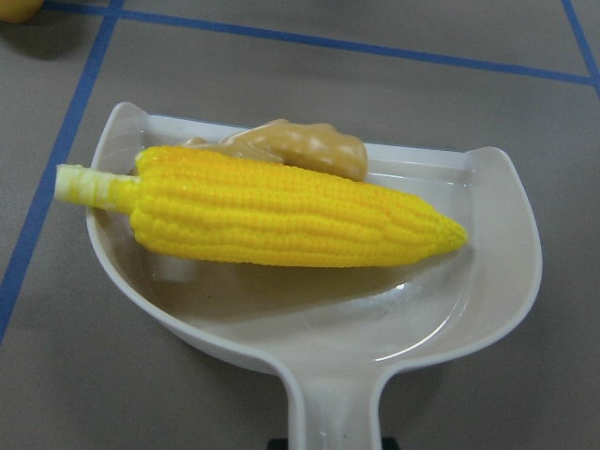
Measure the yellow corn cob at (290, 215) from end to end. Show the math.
Actual span ≈ 20.9 cm
Endpoints: (55, 187), (466, 236)
Span in pixels = √((466 − 55)² + (236 − 187)²) = 414 px
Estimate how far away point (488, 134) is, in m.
0.32
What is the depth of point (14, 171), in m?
0.26
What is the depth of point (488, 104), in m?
0.33
